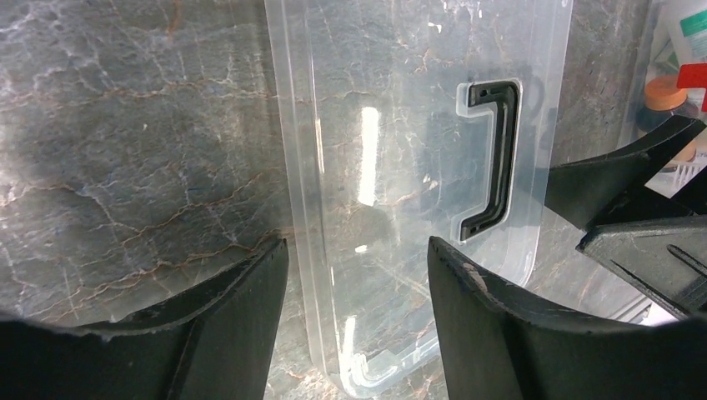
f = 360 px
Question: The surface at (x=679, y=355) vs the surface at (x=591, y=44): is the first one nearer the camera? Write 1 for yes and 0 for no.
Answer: 1

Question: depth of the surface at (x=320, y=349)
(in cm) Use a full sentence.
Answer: Looking through the camera, the surface at (x=320, y=349) is about 18.3 cm away.

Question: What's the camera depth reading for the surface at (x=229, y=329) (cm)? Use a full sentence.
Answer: The estimated depth of the surface at (x=229, y=329) from the camera is 8.5 cm.

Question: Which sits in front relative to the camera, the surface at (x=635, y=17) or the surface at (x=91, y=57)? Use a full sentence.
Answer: Comparing the surface at (x=635, y=17) with the surface at (x=91, y=57), the nearer to the camera is the surface at (x=91, y=57).

